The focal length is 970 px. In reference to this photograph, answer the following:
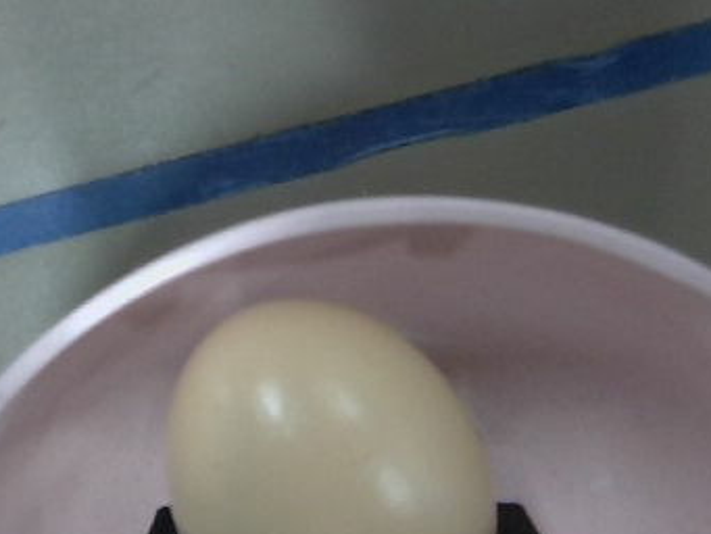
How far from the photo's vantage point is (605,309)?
0.187m

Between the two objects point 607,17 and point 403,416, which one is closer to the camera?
point 403,416

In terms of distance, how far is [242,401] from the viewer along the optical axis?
0.457 ft

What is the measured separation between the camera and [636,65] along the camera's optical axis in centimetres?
19.2

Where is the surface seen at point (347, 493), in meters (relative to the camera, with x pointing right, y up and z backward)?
(-0.001, -0.031, -0.135)

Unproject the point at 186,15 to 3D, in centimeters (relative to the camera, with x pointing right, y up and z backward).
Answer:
(-3.3, 4.9, -18.3)

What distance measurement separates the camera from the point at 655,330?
0.188 metres

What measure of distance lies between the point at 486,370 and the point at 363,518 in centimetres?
6.4

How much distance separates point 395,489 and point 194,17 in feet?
0.323

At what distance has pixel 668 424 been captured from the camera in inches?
7.46

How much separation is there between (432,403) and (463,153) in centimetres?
6.5

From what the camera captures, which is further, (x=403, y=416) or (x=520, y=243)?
(x=520, y=243)

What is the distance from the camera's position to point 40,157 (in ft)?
0.615

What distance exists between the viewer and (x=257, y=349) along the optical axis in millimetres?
143

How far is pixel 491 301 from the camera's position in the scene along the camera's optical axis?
187 mm

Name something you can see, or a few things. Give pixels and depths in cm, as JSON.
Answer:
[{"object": "egg", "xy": [330, 484], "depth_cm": 13.5}]

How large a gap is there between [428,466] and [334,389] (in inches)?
0.68
